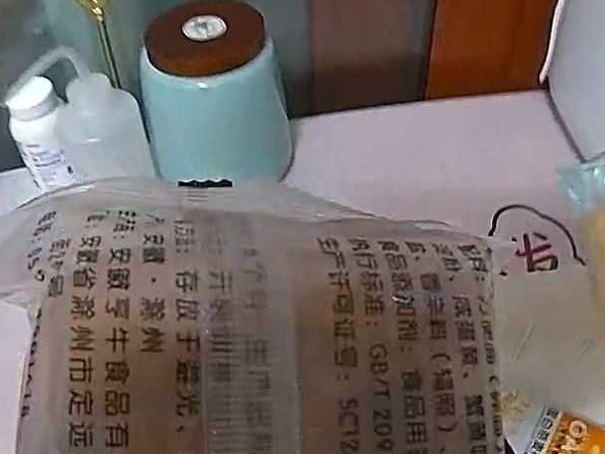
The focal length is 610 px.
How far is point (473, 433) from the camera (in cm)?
8.7
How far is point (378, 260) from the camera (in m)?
0.093
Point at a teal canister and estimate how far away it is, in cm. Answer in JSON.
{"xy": [208, 65], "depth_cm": 39.4}
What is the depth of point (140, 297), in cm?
8.5
